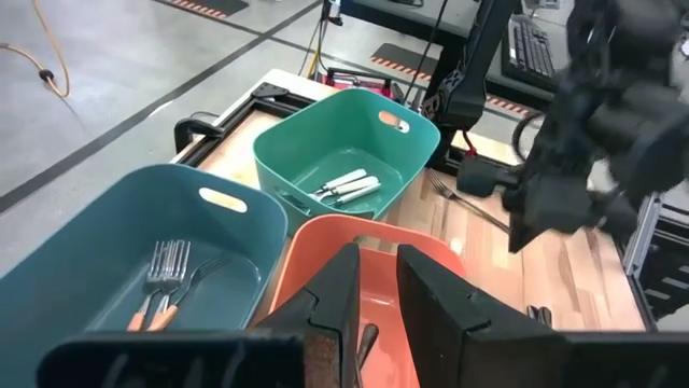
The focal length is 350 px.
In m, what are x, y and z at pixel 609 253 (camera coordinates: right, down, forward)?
(0.465, 0.100, 0.612)

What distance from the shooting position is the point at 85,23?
2.567 metres

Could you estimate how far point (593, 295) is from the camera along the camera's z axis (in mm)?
536

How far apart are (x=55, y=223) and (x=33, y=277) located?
1402mm

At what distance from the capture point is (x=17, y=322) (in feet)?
0.952

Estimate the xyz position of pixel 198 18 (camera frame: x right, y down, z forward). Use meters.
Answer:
(-1.287, -1.540, 2.988)

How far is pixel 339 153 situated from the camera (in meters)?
0.646

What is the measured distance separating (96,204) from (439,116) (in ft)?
1.634

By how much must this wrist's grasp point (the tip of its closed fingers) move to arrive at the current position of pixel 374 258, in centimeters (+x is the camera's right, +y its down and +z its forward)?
(2.2, 5.4, 30.9)

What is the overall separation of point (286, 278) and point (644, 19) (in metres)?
0.376

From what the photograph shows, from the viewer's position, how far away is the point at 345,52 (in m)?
3.059

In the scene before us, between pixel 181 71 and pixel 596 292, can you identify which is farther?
pixel 181 71

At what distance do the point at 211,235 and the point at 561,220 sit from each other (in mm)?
395

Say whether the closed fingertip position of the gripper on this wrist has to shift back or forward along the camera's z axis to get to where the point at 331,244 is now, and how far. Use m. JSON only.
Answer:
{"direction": "forward", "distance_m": 0.297}

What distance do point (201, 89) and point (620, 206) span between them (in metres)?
2.377

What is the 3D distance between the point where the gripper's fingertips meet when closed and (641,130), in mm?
278

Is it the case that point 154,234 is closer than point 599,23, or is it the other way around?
point 599,23

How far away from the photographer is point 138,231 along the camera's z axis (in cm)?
40.2

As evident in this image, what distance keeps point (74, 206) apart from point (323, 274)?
5.835ft

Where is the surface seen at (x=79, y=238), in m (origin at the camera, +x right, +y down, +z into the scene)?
(-0.257, 0.040, 0.330)

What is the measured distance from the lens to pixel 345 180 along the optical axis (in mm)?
588

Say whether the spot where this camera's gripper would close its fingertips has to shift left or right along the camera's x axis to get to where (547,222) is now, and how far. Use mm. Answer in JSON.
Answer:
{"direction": "right", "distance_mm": 188}

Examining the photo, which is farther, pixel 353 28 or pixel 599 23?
pixel 353 28

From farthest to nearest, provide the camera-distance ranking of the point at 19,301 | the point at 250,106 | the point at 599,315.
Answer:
the point at 250,106
the point at 599,315
the point at 19,301

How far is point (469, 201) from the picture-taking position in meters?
0.637

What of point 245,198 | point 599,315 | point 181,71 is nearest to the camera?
point 245,198

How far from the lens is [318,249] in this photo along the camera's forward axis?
40.2 centimetres
